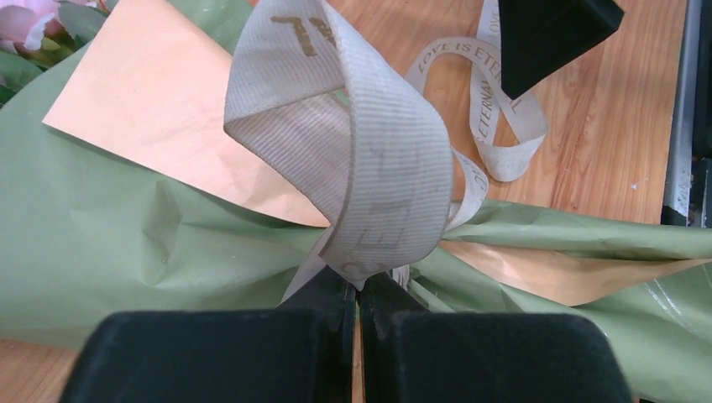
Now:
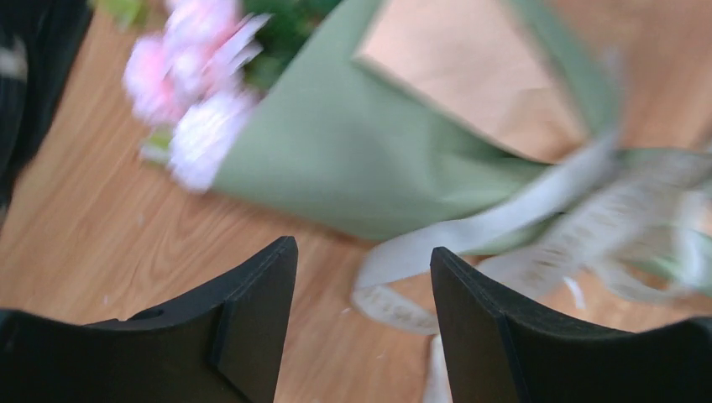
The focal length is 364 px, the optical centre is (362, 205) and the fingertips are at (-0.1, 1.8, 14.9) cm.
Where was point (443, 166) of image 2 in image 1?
[172, 247]
